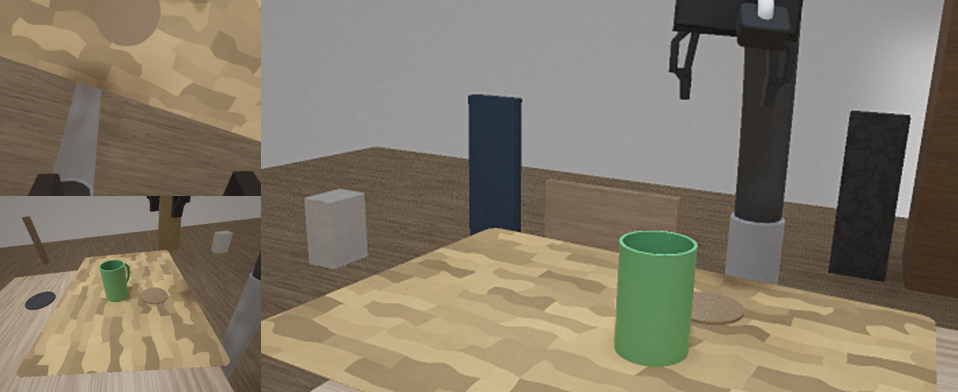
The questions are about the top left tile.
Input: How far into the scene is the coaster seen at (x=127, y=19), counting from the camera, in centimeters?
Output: 29.5
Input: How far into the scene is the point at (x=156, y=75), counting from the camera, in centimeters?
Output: 34.8
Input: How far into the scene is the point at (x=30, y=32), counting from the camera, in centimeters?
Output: 29.9
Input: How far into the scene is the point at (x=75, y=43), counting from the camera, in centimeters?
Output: 31.2
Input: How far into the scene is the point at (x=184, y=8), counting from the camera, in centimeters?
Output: 29.6
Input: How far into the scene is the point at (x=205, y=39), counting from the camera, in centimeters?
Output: 32.0
